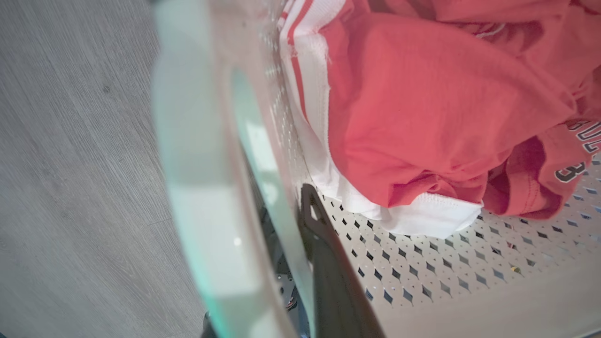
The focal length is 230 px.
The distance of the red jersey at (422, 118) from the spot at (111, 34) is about 40.1 cm.
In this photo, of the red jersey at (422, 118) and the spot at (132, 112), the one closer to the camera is the red jersey at (422, 118).
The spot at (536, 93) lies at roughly 11.9 cm from the camera.
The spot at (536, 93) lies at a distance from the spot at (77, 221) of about 61.4 cm.
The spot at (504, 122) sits 13.0 cm from the camera.
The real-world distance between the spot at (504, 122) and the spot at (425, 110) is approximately 4.8 cm.
